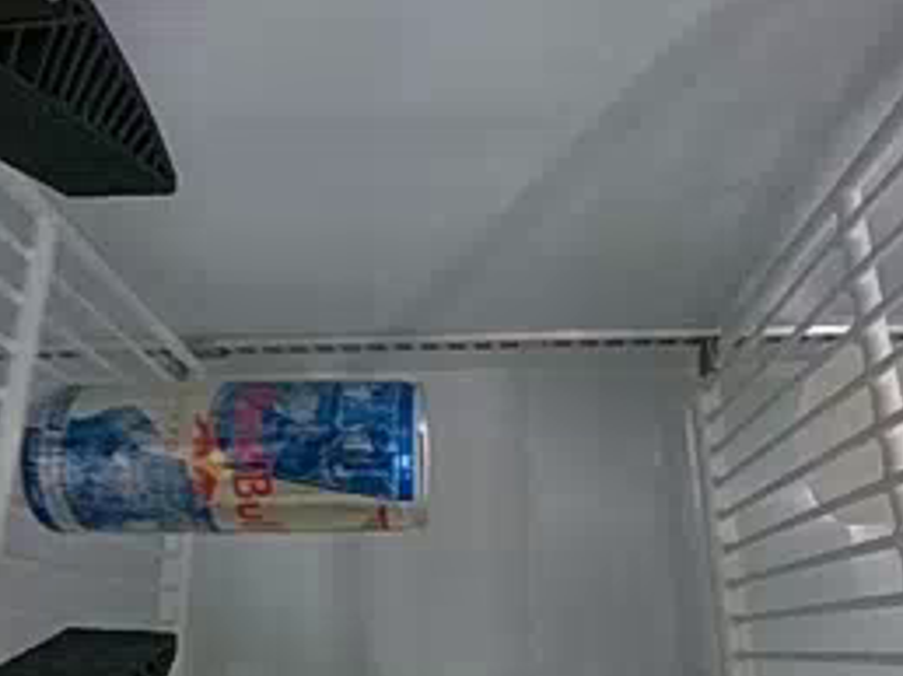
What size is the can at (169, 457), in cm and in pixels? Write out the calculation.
True size ≈ 13.2 cm
Edges: (22, 457), (425, 457)
Apparent size = 425 - 22 = 403 px
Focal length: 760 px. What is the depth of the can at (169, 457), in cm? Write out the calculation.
Distance from the camera = focal length × true size / apparent size = 760 × 13.2 / 403 = 24.9 cm
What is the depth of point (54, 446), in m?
0.247
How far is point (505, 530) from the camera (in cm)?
40.9
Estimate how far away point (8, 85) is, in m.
0.127
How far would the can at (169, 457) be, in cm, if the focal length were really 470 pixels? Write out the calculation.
Distance from the camera = focal length × true size / apparent size = 470 × 13.2 / 403 = 15.4 cm
